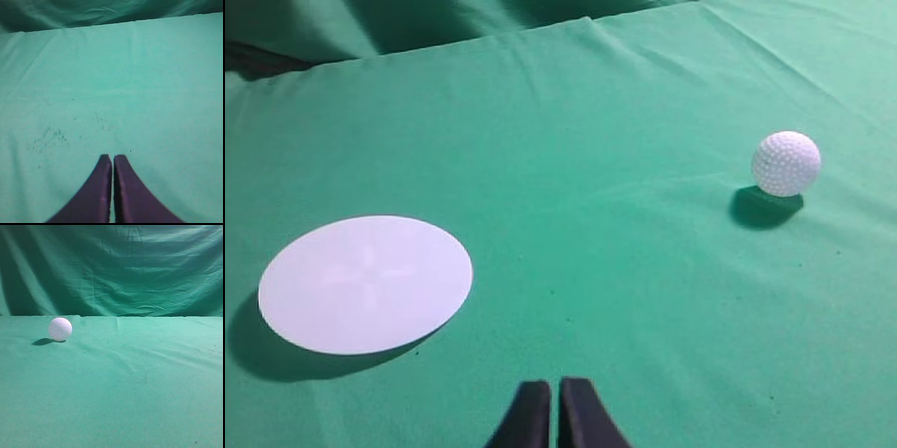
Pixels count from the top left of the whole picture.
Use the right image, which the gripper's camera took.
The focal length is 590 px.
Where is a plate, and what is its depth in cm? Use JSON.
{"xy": [364, 285], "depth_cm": 33.6}
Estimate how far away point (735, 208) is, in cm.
37.0
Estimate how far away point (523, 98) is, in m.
0.531
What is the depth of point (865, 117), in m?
0.440
